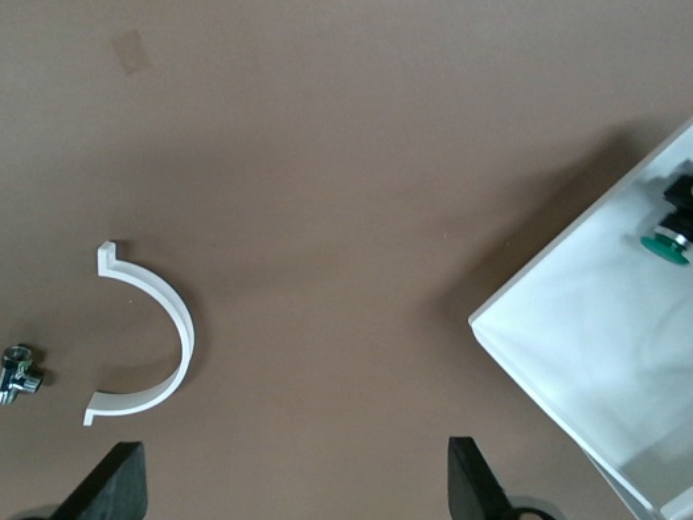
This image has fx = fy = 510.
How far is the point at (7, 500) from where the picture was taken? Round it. 0.55 m
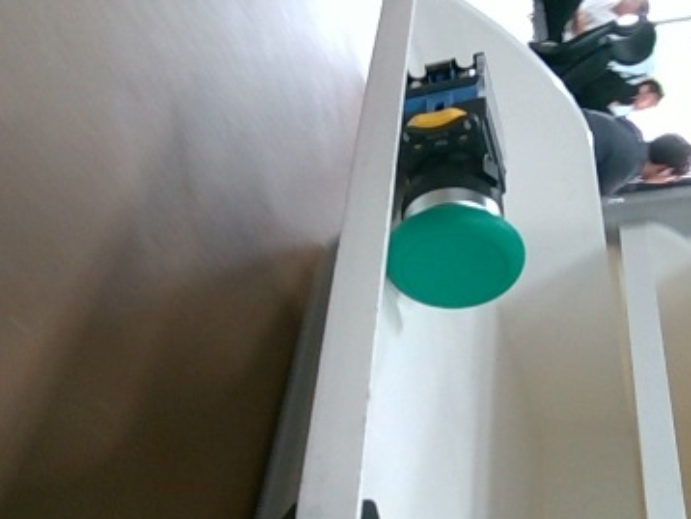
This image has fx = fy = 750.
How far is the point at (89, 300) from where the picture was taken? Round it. 0.21 m
